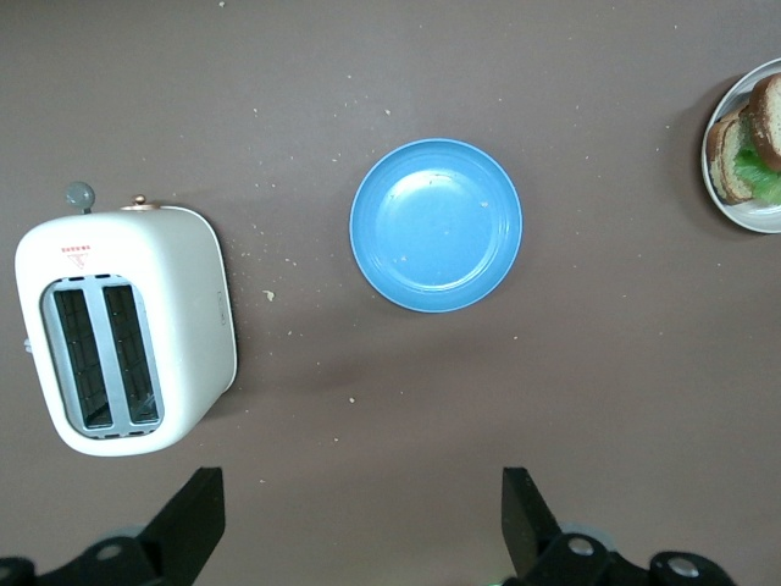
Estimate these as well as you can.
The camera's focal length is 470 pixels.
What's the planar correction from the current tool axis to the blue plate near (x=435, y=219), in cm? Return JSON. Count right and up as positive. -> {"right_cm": 5.7, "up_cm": 12.0}
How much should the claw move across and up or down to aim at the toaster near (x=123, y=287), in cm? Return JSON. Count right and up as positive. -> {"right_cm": -23.5, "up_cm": 4.9}
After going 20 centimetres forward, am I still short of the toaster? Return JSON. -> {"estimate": true}
